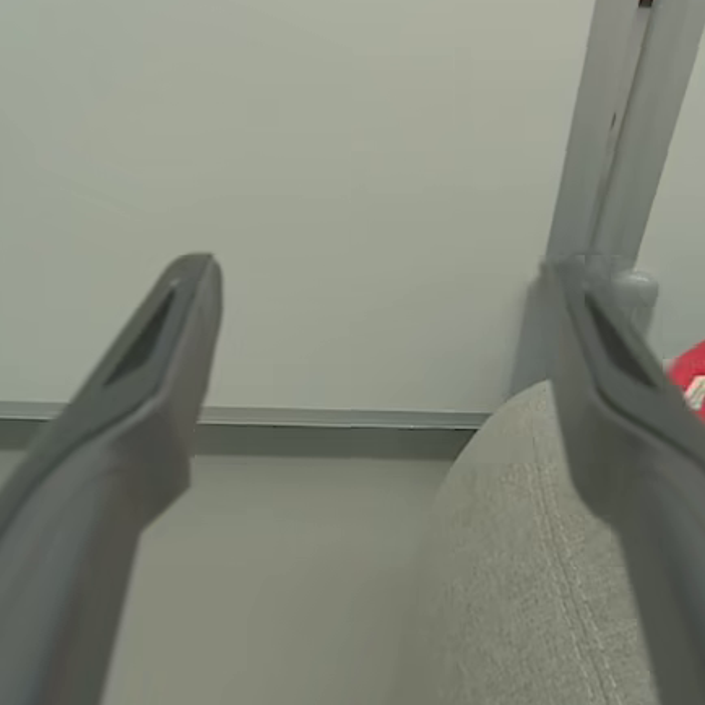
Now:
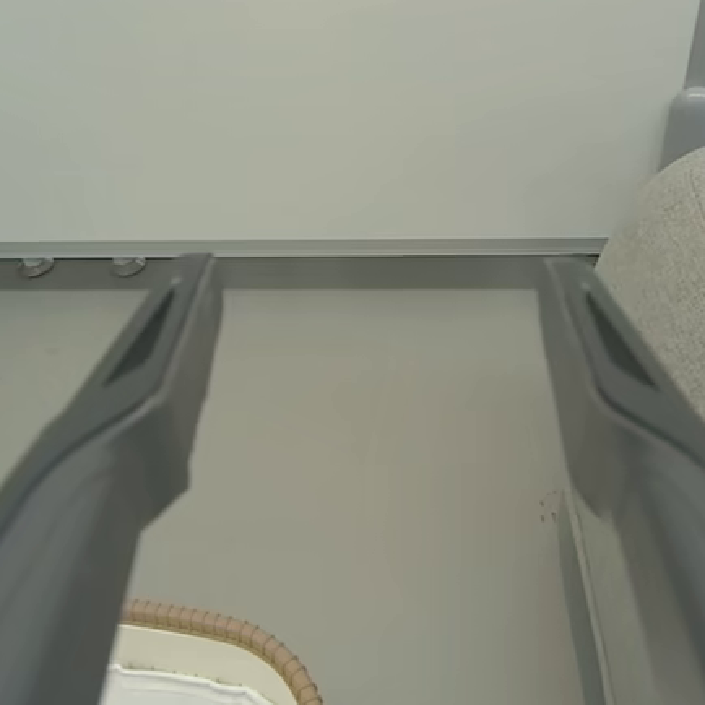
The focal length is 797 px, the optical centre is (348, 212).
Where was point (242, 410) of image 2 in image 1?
hidden
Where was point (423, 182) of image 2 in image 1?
[272, 352]
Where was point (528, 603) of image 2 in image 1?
out of view
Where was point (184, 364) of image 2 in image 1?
on the gripper
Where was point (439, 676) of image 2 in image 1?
out of view
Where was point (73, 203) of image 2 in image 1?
out of view
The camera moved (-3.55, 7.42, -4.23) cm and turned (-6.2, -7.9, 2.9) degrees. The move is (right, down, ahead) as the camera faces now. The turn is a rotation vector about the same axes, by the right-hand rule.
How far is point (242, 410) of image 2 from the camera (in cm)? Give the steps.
In image 1: hidden, so can't triangulate
Estimated depth ≈ 71.5 cm
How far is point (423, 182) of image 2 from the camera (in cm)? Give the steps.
In image 1: (272, 352)
Lens distortion: small
With the camera's turn undone = (272, 352) rotated by (6.2, 7.9, -2.9) degrees = (387, 265)
Shift in y = 265 - 182 = 83 px
Pixels from centre = 265 - 212 = 53 px
Depth = (focal length · move down - pixels from centre · move ahead) / shift = (797 · 7.42 - 53 · (-4.23)) / 83 = (5913.74 - (-224.19)) / 83 = 6137.93 / 83 = 74.0 cm
